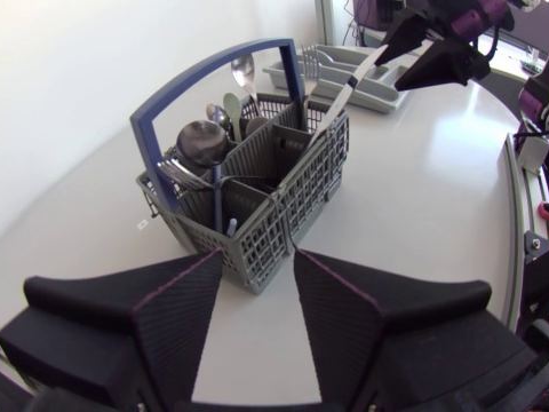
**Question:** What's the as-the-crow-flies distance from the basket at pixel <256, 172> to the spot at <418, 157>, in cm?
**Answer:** Approx. 28.8 centimeters.

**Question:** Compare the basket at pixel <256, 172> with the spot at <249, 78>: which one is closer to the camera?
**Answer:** The basket at pixel <256, 172>.

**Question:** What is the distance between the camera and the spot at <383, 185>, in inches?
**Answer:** Approx. 14.3 inches.

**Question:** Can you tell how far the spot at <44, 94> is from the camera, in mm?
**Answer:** Approx. 392 millimeters.

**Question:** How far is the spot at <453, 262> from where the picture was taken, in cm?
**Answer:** Approx. 26.3 centimeters.

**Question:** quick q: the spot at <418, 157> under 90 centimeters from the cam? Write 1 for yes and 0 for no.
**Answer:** 1

